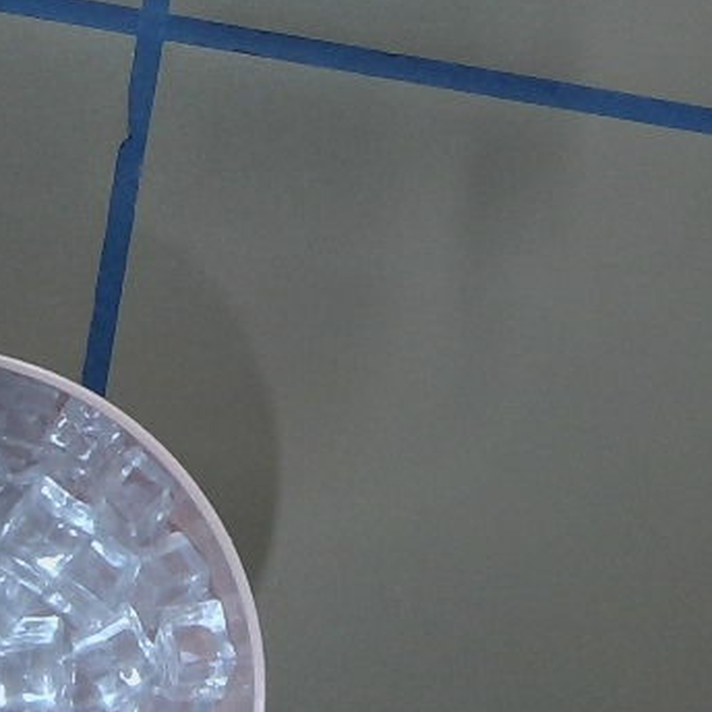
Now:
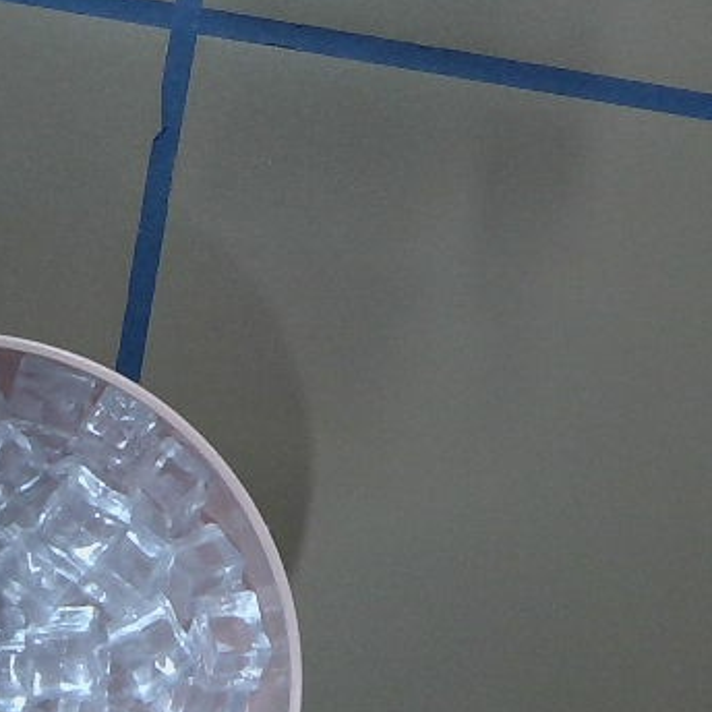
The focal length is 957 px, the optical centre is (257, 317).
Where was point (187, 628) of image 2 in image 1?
[152, 637]
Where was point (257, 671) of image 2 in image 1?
[222, 680]
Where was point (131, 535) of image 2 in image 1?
[95, 545]
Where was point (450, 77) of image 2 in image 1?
[417, 85]
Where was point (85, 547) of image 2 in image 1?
[50, 557]
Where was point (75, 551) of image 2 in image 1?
[39, 562]
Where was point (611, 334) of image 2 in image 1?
[577, 341]
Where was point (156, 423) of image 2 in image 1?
[120, 433]
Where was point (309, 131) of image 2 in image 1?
[276, 138]
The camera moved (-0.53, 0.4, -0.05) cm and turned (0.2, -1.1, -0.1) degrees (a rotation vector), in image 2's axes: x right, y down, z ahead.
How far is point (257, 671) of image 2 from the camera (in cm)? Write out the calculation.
Match in image 1: (222, 680)
Lens distortion: small
Corrected for the turn = (222, 680) rotated by (-0.2, 1.1, 0.1) degrees = (240, 684)
Disparity in x = 240 - 257 = -17 px
Pixels from centre = 240 - 257 = -17 px
Depth = (focal length * move right - pixels from centre * move ahead) / disparity = (957 * (-0.53) - (-17) * (-0.05)) / (-17) = (-507.21 - 0.85) / (-17) = -508.06 / (-17) = 29.9 cm
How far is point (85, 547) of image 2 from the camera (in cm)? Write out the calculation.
Match in image 1: (50, 557)
Lens distortion: small
Corrected for the turn = (50, 557) rotated by (-0.2, 1.1, 0.1) degrees = (69, 559)
Disparity in x = 69 - 85 = -16 px
Pixels from centre = 69 - 257 = -188 px
Depth = (focal length * move right - pixels from centre * move ahead) / disparity = (957 * (-0.53) - (-188) * (-0.05)) / (-16) = (-507.21 - 9.4) / (-16) = -516.61 / (-16) = 32.3 cm
